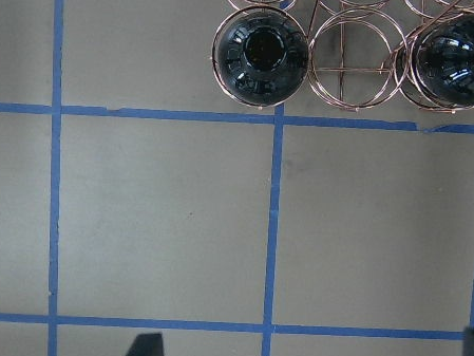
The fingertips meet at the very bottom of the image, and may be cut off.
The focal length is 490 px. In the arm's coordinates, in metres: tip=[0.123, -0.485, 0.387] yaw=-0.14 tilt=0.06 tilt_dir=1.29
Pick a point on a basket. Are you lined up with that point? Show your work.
Basket: pixel (357, 14)
Spot straight below the gripper: (283, 201)
Offset right in the image ≈ 0.085 m
Offset up in the image ≈ 0.205 m
Image right, in the arm's axes = (cos(yaw), sin(yaw)) = (cos(-0.14), sin(-0.14)) = (0.990, -0.140)
Image up, in the arm's axes = (-sin(yaw), cos(yaw)) = (0.140, 0.990)
Move = offset right × image right + offset up × image up = 0.085 × (0.990, -0.140) + 0.205 × (0.140, 0.990) = (0.113, 0.191) m
Target = tip + move = (0.123, -0.485) + (0.113, 0.191) = (0.236, -0.294) m
Length of the move = √(0.113² + 0.191²) = 0.222 m
Lined up (within 0.02 m)? 0.222 ≥ 0.02, so no
